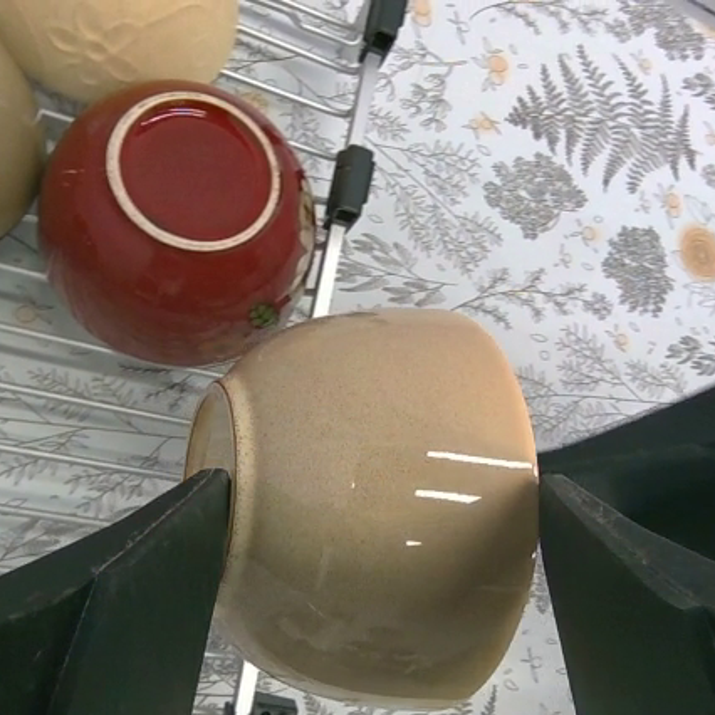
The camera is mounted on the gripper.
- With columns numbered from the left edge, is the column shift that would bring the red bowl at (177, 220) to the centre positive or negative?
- Positive
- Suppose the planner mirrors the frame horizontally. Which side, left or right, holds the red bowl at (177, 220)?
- Right
